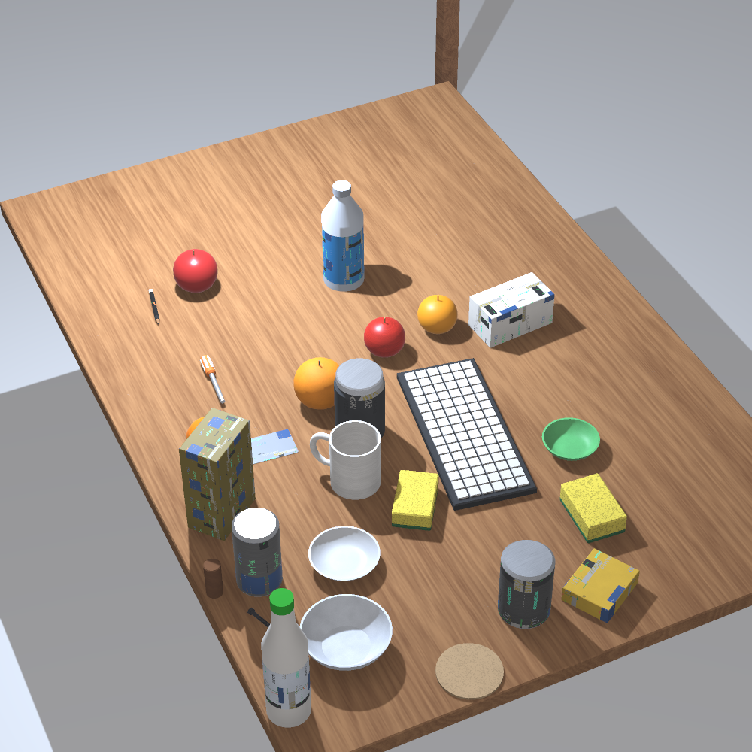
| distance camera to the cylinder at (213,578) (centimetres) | 242 |
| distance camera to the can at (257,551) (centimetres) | 238 |
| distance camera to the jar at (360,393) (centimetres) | 259 |
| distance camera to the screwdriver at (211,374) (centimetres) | 277 |
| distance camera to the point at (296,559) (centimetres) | 250 |
